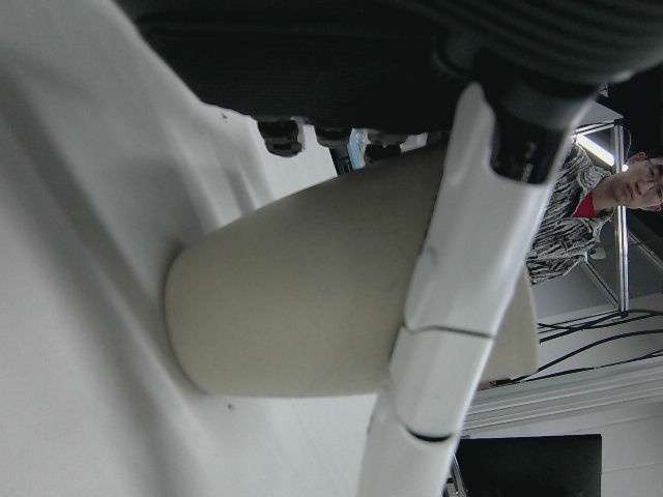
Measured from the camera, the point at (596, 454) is 101.0 cm away.
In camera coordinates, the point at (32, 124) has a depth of 11.8 cm.
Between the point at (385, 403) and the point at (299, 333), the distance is 3.0 cm.
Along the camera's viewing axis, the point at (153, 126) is 17.6 cm out.
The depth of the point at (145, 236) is 15.4 cm.
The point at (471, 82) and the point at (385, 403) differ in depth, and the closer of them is the point at (471, 82).
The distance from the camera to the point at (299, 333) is 12.1 cm.
